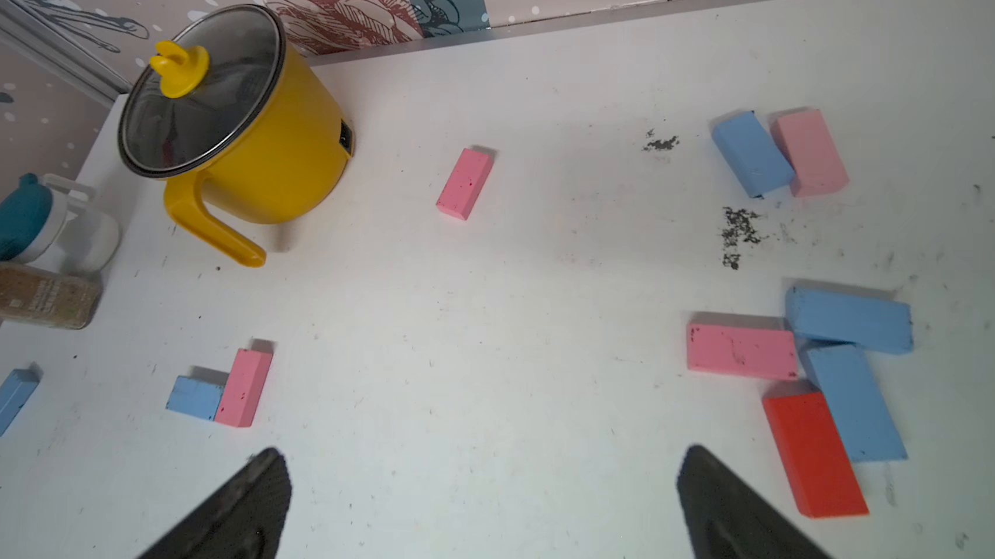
What's the distance between the gripper's fingertips and the red block seen at column 812, row 449?
A: 244 millimetres
B: 127 millimetres
Answer: A: 244 millimetres
The gripper tips — how far from the crosswise pink block seen at column 750, row 352?
A: 236 millimetres
B: 332 millimetres
Answer: A: 236 millimetres
In the left-right direction, how far is the light blue block seen at column 835, row 367 from the fingers?
A: right 214 millimetres
B: left 214 millimetres
Answer: A: right 214 millimetres
How far is the light blue block seen at column 835, row 367 in front of your fingers, counting only the gripper's forward direction?
A: 83 millimetres
B: 56 millimetres
C: 123 millimetres
Answer: C: 123 millimetres
